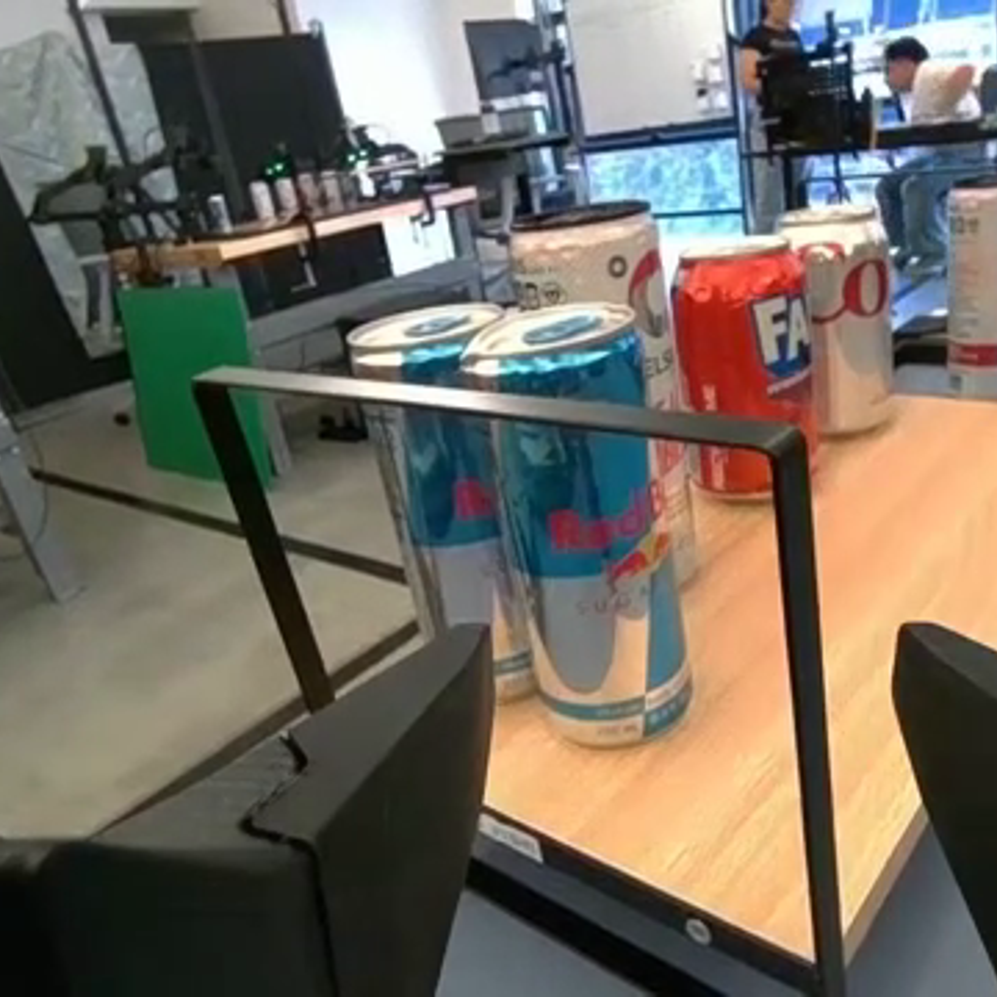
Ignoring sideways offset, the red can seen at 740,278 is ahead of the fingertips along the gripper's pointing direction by 331 mm.
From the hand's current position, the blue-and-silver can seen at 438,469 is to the left.
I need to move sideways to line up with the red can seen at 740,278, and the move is 50 mm right.
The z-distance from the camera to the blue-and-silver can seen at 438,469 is 294 mm.
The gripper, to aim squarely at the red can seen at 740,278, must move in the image up.
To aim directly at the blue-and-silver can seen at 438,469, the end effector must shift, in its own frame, down.
